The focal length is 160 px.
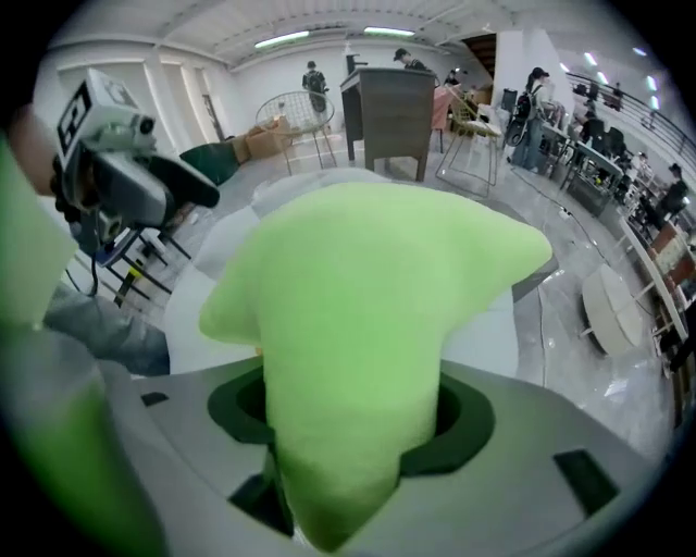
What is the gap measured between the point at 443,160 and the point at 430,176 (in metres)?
0.587

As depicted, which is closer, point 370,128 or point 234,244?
point 234,244

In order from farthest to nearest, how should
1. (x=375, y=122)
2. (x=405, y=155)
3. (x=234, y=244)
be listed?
(x=405, y=155) > (x=375, y=122) > (x=234, y=244)

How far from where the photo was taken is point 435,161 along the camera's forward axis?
138.3 cm

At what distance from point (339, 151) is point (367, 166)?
128.1 centimetres

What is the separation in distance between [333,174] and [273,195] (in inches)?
8.51

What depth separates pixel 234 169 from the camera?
2053mm

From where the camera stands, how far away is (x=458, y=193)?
3.135 ft

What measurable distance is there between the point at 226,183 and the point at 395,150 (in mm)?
2442

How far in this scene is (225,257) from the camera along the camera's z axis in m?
0.375

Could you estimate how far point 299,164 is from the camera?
1.716 m

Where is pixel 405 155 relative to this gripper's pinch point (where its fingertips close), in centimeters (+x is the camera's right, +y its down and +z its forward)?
(37.8, -84.4, 82.2)

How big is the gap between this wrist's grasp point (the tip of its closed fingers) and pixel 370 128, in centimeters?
113.8

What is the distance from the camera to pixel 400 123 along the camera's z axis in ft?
2.493

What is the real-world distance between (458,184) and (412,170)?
40.9 cm

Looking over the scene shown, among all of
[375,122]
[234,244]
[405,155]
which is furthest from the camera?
[405,155]

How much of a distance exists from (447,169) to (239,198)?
2124mm

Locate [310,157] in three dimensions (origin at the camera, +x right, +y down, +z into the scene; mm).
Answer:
(-512, -1530, 1872)

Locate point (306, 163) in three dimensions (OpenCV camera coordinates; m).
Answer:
(-0.515, -1.308, 1.716)

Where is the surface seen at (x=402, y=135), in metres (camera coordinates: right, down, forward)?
(0.333, -0.861, 0.821)

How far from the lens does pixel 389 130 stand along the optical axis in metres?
0.794

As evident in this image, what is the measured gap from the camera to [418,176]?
106.5 cm

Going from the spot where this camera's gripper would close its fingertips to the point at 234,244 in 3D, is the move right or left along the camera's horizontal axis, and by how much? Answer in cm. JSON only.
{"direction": "left", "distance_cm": 31.7}

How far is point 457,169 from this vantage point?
1242mm
